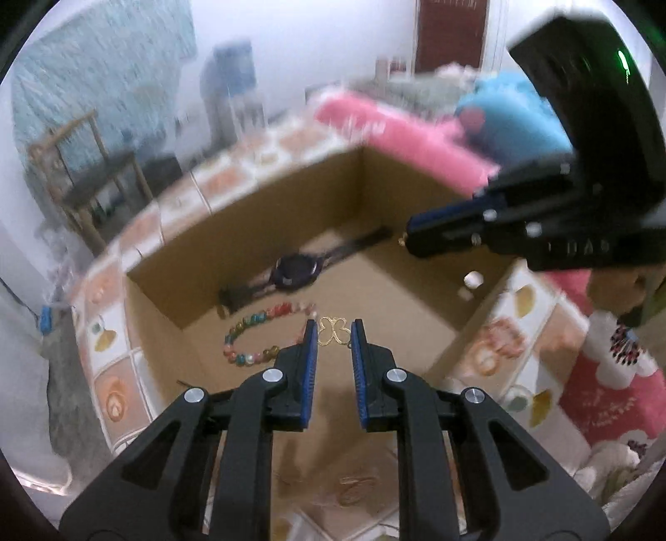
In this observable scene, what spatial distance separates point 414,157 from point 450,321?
331 mm

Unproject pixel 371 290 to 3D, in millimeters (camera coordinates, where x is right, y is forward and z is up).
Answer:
(41, 283, -28)

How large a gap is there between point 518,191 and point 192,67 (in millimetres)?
1826

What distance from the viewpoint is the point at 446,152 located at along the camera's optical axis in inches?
16.77

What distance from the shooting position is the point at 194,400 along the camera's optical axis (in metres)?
0.06

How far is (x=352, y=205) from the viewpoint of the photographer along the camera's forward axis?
0.34 m

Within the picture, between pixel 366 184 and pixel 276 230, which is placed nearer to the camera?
pixel 276 230

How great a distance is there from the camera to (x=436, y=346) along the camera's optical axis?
24.1 centimetres

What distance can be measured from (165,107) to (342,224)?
1625 mm

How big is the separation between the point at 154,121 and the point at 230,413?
1.80 metres

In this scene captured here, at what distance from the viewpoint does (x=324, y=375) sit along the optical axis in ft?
0.74

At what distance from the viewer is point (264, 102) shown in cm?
140.5

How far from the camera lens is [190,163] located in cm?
146.4

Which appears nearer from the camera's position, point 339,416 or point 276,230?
point 339,416

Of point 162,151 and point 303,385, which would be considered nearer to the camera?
point 303,385

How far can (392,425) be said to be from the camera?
66 millimetres

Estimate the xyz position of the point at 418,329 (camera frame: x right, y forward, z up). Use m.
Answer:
(0.088, 0.253, -0.067)
